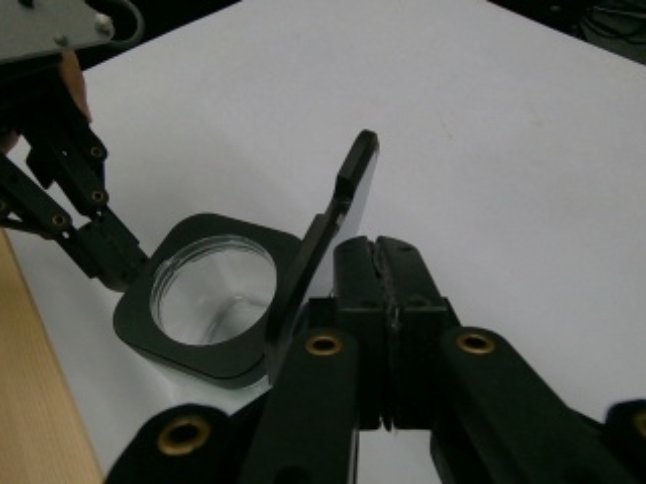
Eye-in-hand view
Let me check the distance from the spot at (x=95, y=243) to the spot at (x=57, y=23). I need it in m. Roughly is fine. 0.09 m.
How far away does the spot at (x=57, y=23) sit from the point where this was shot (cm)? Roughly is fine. 16 cm.
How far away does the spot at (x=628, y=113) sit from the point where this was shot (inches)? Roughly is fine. 14 in.
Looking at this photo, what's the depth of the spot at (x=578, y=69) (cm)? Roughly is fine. 38 cm.
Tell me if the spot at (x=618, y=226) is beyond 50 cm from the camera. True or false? False.
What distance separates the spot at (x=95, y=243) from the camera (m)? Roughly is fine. 0.20 m.
